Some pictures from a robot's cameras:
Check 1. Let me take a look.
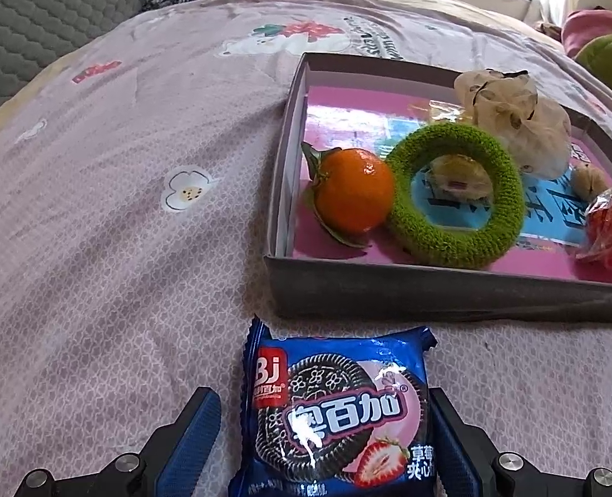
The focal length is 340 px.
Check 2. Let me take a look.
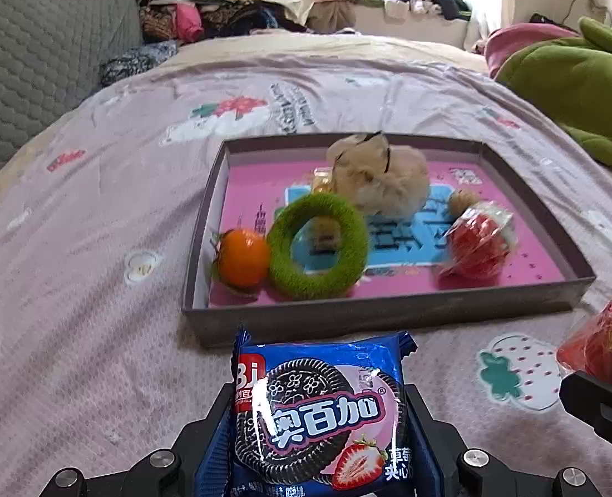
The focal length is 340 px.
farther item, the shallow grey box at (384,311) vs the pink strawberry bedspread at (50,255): pink strawberry bedspread
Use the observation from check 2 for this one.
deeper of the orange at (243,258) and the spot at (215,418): orange at (243,258)
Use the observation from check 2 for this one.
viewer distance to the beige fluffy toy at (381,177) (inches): 9.5
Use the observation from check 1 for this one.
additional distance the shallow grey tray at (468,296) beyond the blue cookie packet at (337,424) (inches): 1.3
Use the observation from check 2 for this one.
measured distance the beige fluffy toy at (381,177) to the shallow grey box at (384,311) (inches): 4.0
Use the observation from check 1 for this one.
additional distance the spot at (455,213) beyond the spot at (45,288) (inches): 1.8
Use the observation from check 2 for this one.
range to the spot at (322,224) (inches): 9.6
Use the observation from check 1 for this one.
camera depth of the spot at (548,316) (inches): 5.0
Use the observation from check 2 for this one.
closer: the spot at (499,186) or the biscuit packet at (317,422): biscuit packet at (317,422)
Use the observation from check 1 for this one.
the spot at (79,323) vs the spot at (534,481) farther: spot at (79,323)
